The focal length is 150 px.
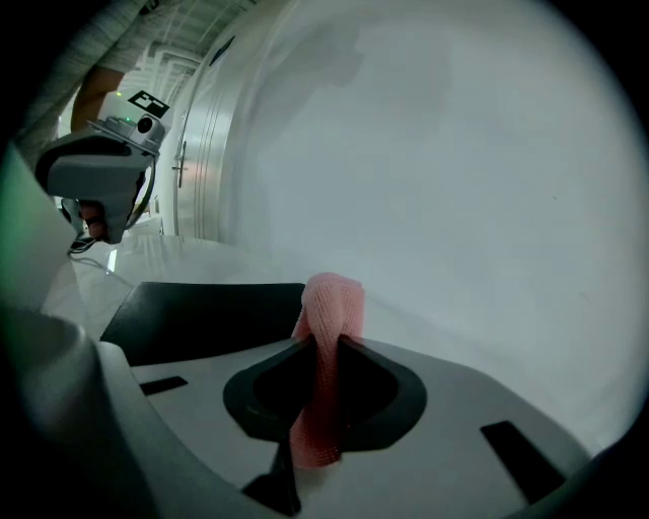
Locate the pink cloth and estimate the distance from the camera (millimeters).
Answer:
[328,345], 98 millimeters

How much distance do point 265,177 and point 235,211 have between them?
154 mm

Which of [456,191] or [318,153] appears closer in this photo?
[456,191]

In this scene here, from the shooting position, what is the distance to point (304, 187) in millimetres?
260

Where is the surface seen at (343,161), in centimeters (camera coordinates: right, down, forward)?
(2.7, -15.0, 21.4)

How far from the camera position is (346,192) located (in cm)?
22.4

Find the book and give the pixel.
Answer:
[202, 314]

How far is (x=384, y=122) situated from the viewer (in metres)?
0.166

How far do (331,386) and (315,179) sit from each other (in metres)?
0.275

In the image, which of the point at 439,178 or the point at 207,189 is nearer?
the point at 439,178

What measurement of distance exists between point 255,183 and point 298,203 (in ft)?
0.498

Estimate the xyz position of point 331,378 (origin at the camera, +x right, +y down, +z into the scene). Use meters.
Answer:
(0.004, 0.084, 0.091)

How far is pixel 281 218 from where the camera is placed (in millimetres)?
307

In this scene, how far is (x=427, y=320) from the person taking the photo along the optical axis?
197 millimetres

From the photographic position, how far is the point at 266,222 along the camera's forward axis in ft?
1.098

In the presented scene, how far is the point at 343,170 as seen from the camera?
0.218 meters

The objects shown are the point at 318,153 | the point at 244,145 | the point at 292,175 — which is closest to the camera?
the point at 318,153

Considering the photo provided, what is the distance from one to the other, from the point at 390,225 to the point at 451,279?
11.2cm

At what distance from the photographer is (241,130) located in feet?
1.048
